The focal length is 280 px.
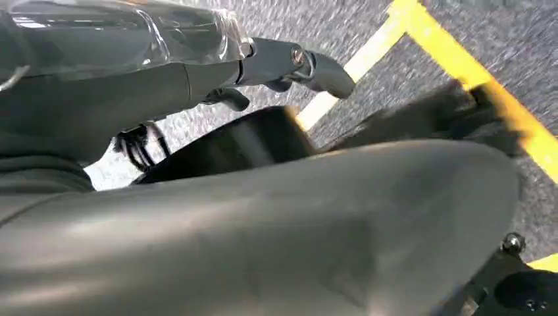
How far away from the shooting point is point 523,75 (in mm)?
453

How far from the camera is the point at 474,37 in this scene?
469 millimetres

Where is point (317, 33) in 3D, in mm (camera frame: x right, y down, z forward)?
(68, -255, 569)

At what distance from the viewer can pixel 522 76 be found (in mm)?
453

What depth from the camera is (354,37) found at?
0.54 meters

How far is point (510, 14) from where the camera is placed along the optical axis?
446mm

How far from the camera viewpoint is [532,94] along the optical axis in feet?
1.49

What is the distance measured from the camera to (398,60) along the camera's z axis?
52.5 cm

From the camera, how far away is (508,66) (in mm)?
457

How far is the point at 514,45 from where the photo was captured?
1.475ft
